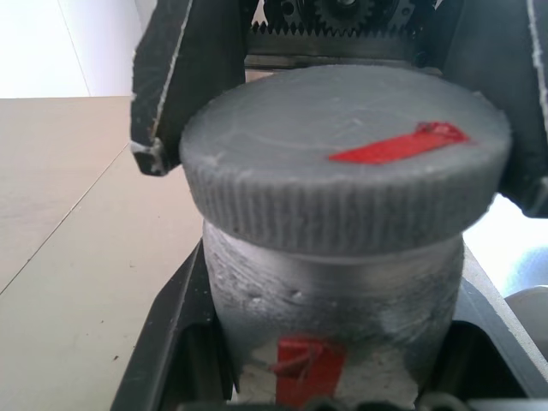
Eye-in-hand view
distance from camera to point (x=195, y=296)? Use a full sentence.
The z-distance from the camera to point (x=195, y=296) is 63 mm.
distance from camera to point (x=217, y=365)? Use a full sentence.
The z-distance from the camera to point (x=217, y=365) is 63 mm.
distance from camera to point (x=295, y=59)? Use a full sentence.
The z-distance from the camera to point (x=295, y=59) is 92 mm.
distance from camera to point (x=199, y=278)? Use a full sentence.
The z-distance from the camera to point (x=199, y=278) is 68 mm.
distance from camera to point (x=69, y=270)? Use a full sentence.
The z-distance from the camera to point (x=69, y=270) is 283 mm.
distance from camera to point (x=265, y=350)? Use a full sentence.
The z-distance from the camera to point (x=265, y=350) is 58 mm.
